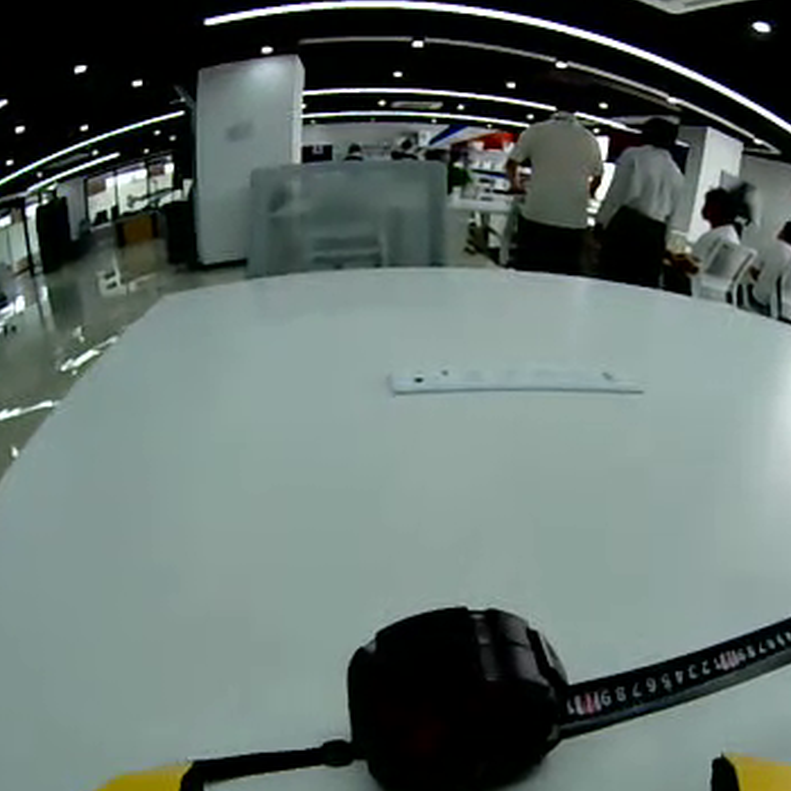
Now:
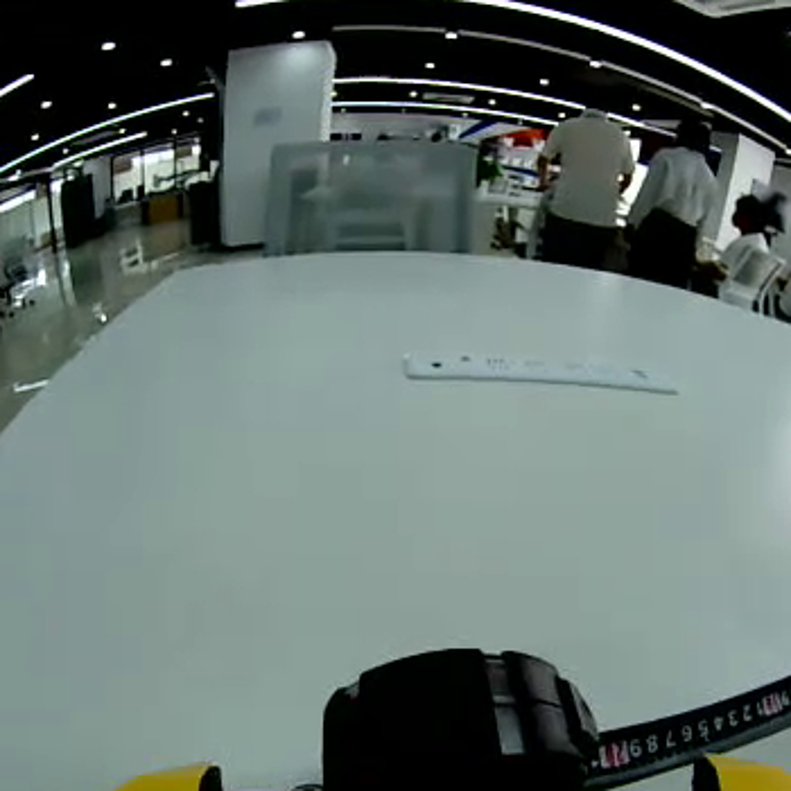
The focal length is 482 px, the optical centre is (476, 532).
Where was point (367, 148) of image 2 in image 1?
[339, 163]
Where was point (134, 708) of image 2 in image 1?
[172, 692]
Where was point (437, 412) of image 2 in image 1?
[421, 422]
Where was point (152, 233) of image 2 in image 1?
[128, 254]
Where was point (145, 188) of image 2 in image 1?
[120, 209]
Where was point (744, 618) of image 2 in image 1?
[703, 588]
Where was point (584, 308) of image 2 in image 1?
[554, 314]
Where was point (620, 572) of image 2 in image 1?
[588, 554]
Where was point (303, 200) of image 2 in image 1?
[279, 217]
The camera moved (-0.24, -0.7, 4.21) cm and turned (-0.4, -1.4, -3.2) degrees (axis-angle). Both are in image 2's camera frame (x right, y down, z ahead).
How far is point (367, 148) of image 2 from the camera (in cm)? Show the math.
Match in image 1: (339, 163)
Lens distortion: too large to triangulate
Depth by eye ≈ 77.3 cm
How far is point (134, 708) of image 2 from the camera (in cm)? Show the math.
Match in image 1: (172, 692)
Lens distortion: too large to triangulate
Depth by eye ≈ 16.9 cm
